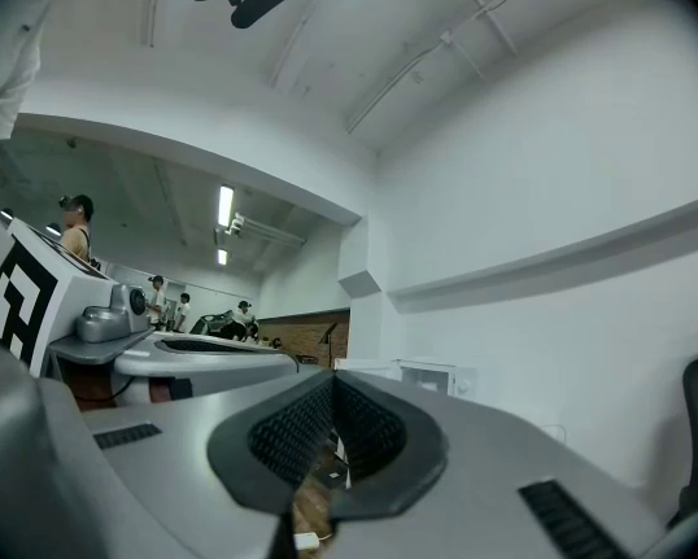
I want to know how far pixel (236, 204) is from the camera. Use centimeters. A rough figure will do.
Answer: 311 cm
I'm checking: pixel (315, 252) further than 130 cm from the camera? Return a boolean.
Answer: True
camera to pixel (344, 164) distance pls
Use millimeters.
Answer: 1650 mm
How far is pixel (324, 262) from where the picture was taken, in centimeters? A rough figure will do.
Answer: 256 cm
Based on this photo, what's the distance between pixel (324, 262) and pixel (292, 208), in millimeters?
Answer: 1220 mm
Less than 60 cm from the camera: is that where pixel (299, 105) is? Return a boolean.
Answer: False
